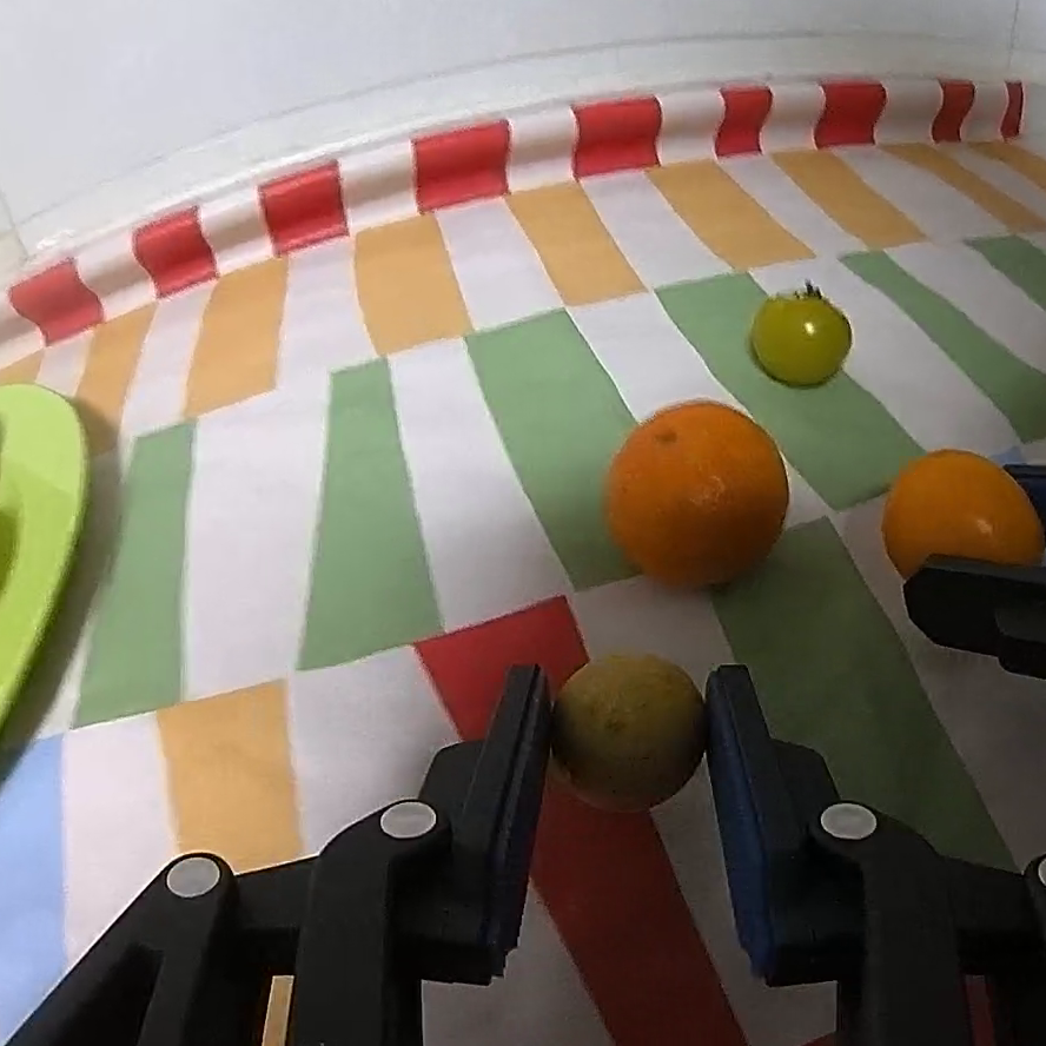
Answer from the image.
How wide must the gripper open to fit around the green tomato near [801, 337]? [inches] Around 1.2 in
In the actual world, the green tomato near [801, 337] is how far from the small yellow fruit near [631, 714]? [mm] Around 132 mm
